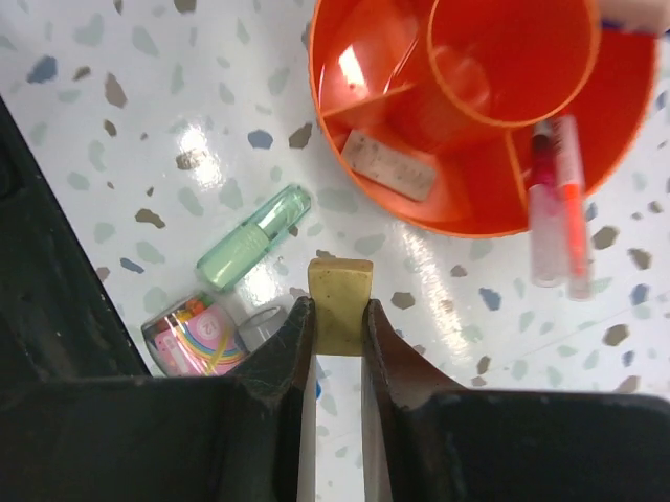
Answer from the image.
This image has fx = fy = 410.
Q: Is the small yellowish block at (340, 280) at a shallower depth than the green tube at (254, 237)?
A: yes
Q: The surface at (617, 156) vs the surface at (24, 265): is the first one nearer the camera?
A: yes
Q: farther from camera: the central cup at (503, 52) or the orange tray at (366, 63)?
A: the orange tray
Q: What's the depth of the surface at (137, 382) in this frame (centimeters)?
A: roughly 3.4 cm
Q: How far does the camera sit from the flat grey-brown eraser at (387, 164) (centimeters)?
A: roughly 22.9 cm
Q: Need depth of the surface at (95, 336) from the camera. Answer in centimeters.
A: roughly 27.1 cm
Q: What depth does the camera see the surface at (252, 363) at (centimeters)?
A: roughly 8.9 cm
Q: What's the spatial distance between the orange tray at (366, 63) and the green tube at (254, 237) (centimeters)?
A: roughly 12.6 cm
